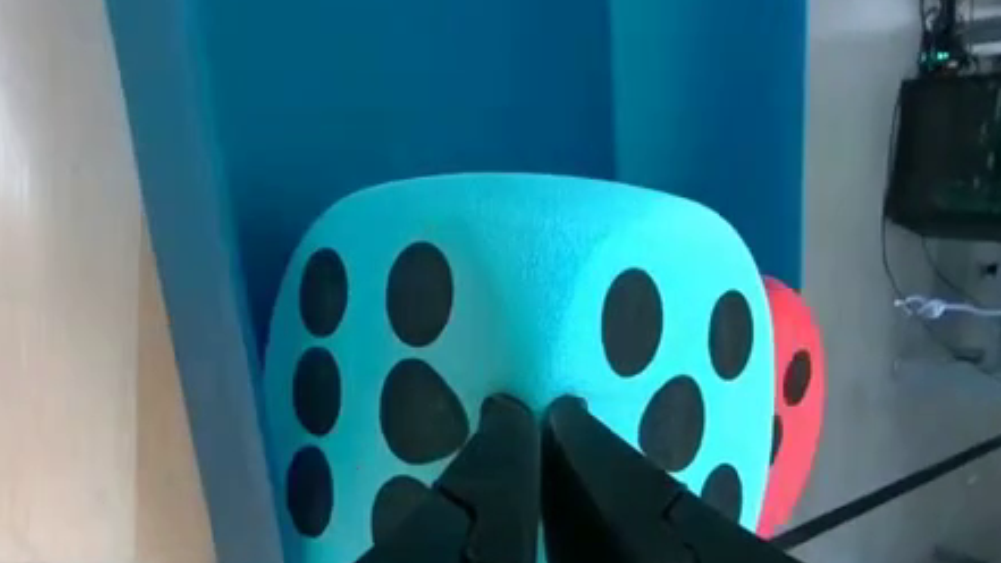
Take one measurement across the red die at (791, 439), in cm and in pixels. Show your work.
Actual span ≈ 6.9 cm
Endpoints: (789, 519), (795, 294)
Apparent span = √((795 - 789)² + (519 - 294)²) = 225 px
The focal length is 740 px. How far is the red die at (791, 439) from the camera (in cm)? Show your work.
Depth = focal length × actual span / apparent span = 740 × 6.9 / 225 = 22.7 cm
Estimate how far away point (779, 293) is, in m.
0.213
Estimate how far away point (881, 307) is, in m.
2.537
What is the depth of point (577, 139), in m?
0.258
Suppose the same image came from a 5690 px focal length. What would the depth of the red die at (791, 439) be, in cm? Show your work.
Depth = focal length × actual span / apparent span = 5690 × 6.9 / 225 = 174.5 cm
